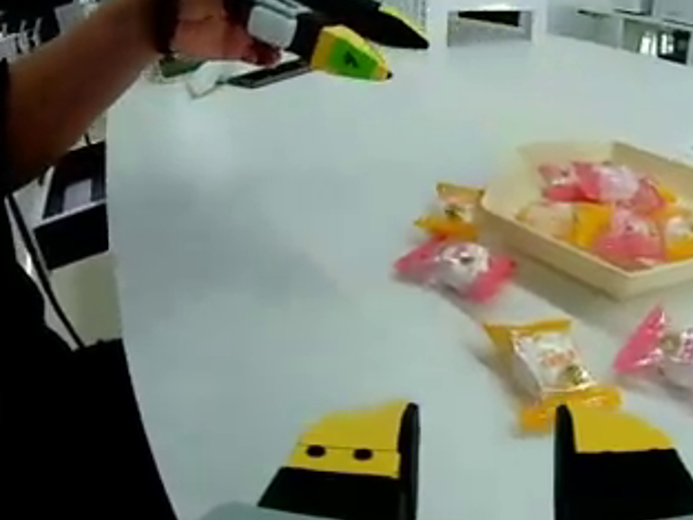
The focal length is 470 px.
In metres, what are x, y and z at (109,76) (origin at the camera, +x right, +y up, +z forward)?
(-0.206, 0.135, 0.330)

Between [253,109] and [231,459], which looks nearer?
[231,459]

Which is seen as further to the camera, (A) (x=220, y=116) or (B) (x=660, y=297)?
(A) (x=220, y=116)

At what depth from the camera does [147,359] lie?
258 mm

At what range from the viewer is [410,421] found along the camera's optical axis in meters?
0.101

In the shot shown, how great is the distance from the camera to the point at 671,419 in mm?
176

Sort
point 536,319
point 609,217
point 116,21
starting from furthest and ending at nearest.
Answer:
point 116,21
point 609,217
point 536,319

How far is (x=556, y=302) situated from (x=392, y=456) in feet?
0.700

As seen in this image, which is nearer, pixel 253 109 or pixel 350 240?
pixel 350 240

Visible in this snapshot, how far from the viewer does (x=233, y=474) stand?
0.195 metres

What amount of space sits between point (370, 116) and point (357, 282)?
13.31 inches

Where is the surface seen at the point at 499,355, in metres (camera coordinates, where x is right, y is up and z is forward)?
(0.078, -0.052, 0.235)

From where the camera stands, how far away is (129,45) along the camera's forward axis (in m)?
0.316

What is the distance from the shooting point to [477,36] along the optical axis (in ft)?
3.575

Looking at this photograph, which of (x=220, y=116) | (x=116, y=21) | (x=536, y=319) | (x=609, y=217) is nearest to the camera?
(x=536, y=319)

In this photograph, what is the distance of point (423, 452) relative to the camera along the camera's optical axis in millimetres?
196

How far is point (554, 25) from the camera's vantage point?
2.377 metres

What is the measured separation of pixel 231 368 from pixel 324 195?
197mm

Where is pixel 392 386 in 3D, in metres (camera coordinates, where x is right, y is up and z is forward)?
(0.021, -0.064, 0.229)

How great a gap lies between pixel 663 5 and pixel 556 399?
264.3 cm

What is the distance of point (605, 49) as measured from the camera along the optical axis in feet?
3.175

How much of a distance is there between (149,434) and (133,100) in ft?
2.369

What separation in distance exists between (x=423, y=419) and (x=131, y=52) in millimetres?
332
